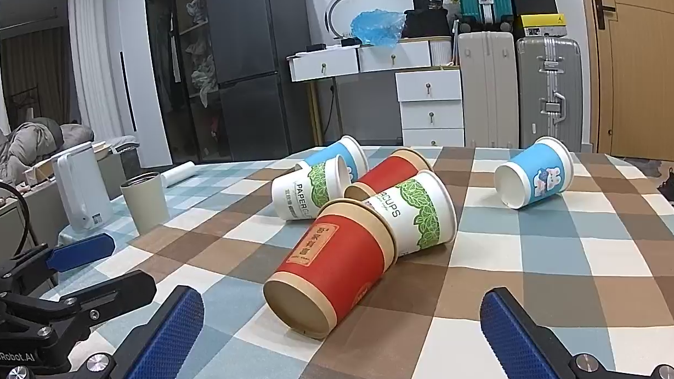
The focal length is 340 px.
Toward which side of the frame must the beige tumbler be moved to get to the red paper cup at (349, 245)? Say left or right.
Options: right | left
right
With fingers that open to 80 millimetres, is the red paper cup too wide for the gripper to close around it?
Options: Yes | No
No
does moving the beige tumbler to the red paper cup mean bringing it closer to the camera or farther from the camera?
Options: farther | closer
closer
